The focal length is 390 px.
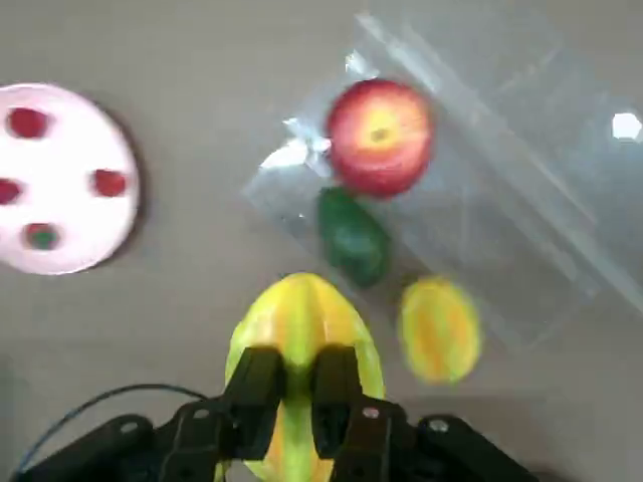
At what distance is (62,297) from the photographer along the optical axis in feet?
1.50

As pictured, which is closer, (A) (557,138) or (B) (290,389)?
(B) (290,389)

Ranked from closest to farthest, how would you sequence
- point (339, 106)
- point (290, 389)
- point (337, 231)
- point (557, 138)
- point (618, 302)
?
point (290, 389)
point (339, 106)
point (337, 231)
point (557, 138)
point (618, 302)

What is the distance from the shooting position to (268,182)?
415 millimetres

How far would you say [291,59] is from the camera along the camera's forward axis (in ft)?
1.28

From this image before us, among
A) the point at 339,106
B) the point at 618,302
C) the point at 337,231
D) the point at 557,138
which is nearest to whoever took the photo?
the point at 339,106

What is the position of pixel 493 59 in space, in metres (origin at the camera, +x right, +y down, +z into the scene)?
(0.166, -0.182, 0.378)

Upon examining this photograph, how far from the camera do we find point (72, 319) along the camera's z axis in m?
0.46

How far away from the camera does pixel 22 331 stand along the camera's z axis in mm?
468

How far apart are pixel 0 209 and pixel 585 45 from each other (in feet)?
2.08

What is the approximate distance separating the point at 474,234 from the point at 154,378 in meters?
0.41

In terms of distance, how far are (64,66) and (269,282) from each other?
31.4 centimetres

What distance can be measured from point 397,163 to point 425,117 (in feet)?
0.11

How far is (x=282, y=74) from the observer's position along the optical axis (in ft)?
1.29

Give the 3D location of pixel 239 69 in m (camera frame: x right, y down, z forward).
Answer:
(-0.087, -0.179, 0.394)

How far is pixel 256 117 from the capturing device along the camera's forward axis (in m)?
0.40

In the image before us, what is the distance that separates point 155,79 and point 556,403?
1.862 ft

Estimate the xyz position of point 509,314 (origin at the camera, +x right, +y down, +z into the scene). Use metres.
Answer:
(0.204, 0.077, 0.426)

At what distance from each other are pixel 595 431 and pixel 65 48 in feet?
2.36

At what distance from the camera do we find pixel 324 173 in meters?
0.41

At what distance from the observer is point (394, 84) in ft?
0.80

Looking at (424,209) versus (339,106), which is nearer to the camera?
(339,106)

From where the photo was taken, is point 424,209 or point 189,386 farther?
point 189,386
